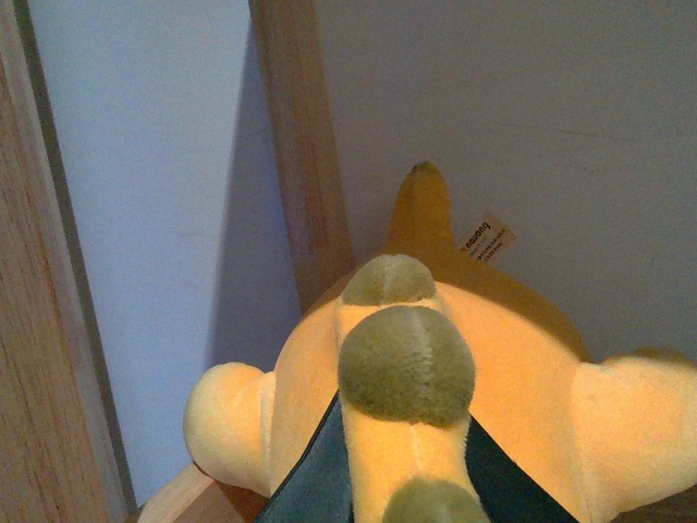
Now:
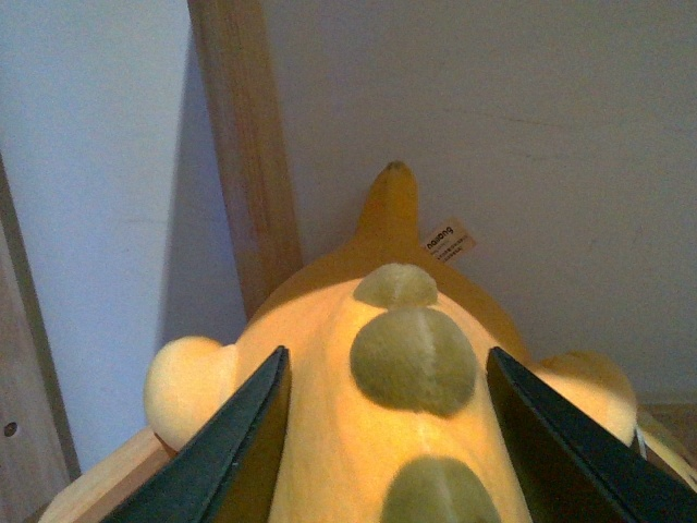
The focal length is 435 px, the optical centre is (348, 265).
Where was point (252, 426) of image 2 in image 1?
on the gripper
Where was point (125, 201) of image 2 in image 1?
[180, 216]
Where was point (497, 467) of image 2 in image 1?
moved
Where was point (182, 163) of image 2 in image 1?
[234, 180]
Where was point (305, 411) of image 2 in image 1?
moved
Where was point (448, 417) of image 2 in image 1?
moved
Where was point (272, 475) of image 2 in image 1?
on the gripper
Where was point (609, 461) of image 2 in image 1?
on the gripper
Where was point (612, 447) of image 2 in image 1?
on the gripper
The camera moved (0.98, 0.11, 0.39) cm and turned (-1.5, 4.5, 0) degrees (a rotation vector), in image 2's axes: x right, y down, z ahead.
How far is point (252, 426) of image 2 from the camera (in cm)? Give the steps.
Same point in image 1: it moves with the camera, so can't triangulate
Estimated depth ≈ 7.3 cm
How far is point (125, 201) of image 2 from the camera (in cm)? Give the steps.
Same point in image 1: (180, 216)
Lens distortion: small
Without the rotation = (180, 216) rotated by (1.5, -4.5, 0) degrees = (139, 203)
Disparity in x = 139 - 125 = 14 px
Pixels from centre = 139 - 348 = -209 px
Depth = (focal length · move right - pixels from centre · move ahead) / disparity = (435 · 0.98 - (-209) · 0.39) / 14 = (426.3 - (-81.51)) / 14 = 507.81 / 14 = 36.3 cm
